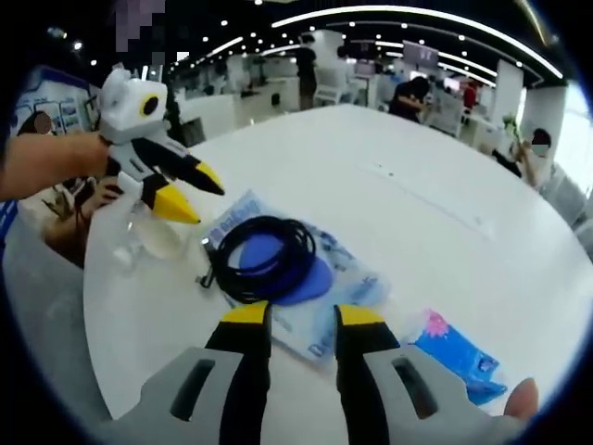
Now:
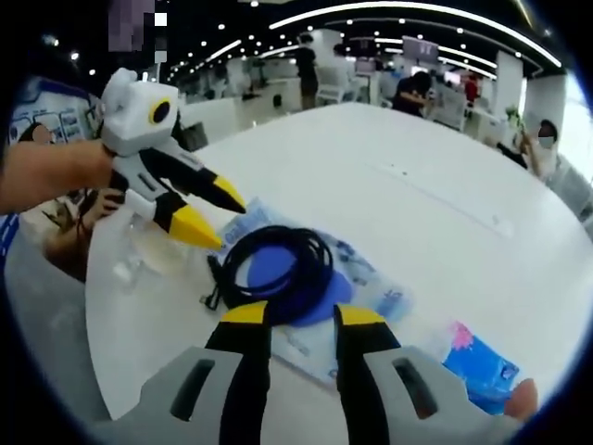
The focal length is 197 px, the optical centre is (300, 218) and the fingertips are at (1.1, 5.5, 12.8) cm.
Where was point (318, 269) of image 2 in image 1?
[302, 255]
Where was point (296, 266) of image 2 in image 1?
[283, 252]
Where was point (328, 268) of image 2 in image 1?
[311, 254]
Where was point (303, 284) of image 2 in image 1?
[289, 267]
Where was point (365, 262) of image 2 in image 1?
[345, 251]
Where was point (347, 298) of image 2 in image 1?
[329, 282]
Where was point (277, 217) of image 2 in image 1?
[268, 209]
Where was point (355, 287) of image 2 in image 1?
[335, 273]
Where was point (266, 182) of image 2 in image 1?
[260, 177]
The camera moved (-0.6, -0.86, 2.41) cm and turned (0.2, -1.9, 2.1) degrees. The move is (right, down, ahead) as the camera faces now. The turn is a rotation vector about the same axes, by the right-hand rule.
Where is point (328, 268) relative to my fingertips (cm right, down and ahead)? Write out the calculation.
Same point in image 1: (311, 254)
Lens distortion: small
Without the rotation = (311, 254) rotated by (-0.2, 1.9, -2.1) degrees = (319, 254)
Parallax in y = 254 - 268 = -14 px
Pixels from centre = 254 - 218 = 36 px
Depth = (focal length · move down - pixels from centre · move ahead) / parallax = (197 · (-0.86) - 36 · 2.41) / (-14) = (-169.42 - 86.76) / (-14) = -256.18 / (-14) = 18.3 cm
Right of the camera = (x - centre x) · depth / focal length = (328 - 300) · 18.3 / 197 = 2.6 cm
Down from the camera = (y - centre y) · depth / focal length = (268 - 218) · 18.3 / 197 = 4.6 cm
From the fingertips = (right, down, depth) - fingertips = (2.6, 4.6, 18.3) - (1.1, 5.5, 12.8) = (1.5, -0.9, 5.5) cm
Would closing now pinch that exact spot? no
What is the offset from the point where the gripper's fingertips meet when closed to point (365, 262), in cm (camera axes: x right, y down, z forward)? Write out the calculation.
Same point in image 1: (345, 251)
Lens distortion: too large to triangulate
Depth by eye ≈ 18.5 cm
Right of the camera ≈ 6.4 cm
Down from the camera ≈ 4.4 cm
From the fingertips = (right, down, depth) - fingertips = (6.4, 4.4, 18.5) - (1.1, 5.5, 12.8) = (5.3, -1.1, 5.7) cm
Would closing now pinch that exact spot? no
